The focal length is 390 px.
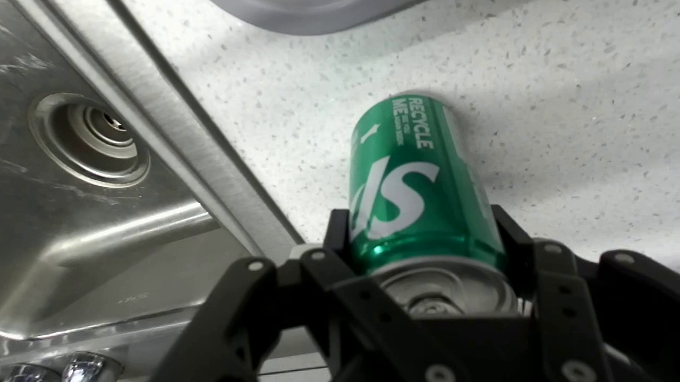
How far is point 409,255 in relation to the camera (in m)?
0.126

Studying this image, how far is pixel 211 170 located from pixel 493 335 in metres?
0.190

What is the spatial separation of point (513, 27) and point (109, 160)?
427mm

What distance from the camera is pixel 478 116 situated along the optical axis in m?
0.198

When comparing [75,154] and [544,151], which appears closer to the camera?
[544,151]

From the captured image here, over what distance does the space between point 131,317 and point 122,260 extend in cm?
9.2

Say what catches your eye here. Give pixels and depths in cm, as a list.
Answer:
- green can (414, 175): 14.5 cm

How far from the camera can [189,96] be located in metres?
0.203

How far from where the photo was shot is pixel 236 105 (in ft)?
0.669

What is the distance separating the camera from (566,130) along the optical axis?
0.658 feet

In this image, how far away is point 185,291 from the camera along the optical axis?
1.200ft

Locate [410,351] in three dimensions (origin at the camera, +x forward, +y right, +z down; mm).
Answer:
(75, 13, 32)

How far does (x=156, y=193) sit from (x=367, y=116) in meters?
0.322

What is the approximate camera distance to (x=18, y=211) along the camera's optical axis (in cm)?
45.1

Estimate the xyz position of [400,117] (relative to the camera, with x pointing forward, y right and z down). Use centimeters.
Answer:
(17.5, 2.6, -3.1)

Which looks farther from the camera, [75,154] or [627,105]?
[75,154]

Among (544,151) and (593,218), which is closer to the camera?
(544,151)

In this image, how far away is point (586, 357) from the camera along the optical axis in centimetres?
7.2
